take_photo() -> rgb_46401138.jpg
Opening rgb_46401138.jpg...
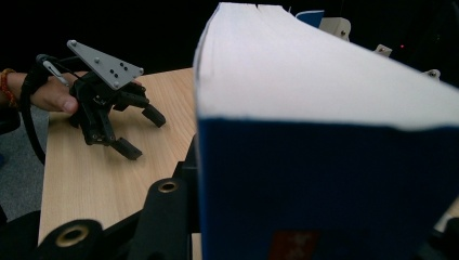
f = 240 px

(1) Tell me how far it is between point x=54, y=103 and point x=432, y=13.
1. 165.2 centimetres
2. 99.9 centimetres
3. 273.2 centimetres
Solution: 1.
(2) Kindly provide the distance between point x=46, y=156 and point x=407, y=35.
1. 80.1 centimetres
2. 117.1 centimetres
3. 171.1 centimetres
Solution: 3.
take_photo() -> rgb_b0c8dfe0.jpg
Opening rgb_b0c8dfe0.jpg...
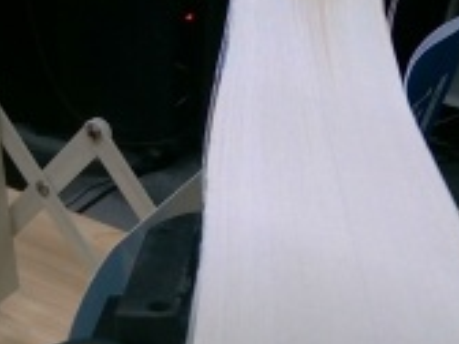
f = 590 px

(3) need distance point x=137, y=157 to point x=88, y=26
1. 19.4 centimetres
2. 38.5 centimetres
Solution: 2.
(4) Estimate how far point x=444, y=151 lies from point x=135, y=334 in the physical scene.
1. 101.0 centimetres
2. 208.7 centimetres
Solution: 2.
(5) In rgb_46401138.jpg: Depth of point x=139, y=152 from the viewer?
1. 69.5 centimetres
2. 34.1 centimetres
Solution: 2.
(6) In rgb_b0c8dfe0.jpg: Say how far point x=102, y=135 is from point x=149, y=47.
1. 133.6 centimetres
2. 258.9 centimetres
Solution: 1.
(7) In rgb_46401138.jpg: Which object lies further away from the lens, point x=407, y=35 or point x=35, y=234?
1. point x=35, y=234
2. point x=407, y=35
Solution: 2.
